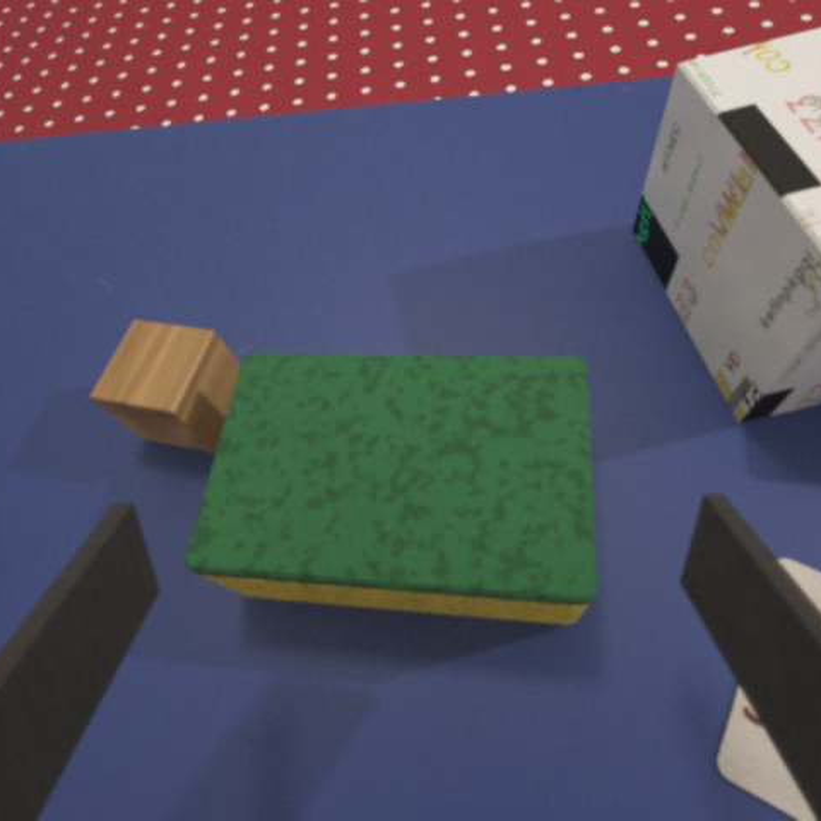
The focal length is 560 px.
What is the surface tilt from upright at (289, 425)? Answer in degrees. 90
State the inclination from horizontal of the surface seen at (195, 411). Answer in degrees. 90
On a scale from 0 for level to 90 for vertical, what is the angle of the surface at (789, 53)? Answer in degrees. 0
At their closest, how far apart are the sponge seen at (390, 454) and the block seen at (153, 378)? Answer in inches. 0.7
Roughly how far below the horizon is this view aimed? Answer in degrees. 60
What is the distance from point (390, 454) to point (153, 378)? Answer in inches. 3.1
